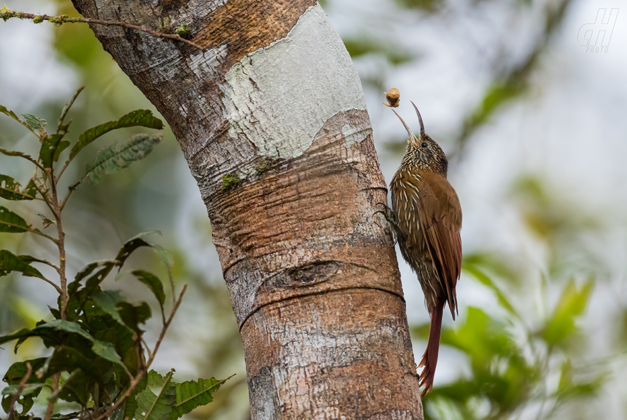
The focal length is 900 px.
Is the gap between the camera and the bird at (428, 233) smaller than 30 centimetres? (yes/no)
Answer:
No.
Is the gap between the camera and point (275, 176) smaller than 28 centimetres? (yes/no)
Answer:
No.
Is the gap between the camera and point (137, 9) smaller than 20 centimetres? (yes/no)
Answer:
No.
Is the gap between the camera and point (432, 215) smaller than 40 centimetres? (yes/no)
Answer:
No.
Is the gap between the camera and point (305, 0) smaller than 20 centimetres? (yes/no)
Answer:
No.
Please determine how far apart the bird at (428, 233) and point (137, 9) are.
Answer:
Just about 27.1 centimetres.
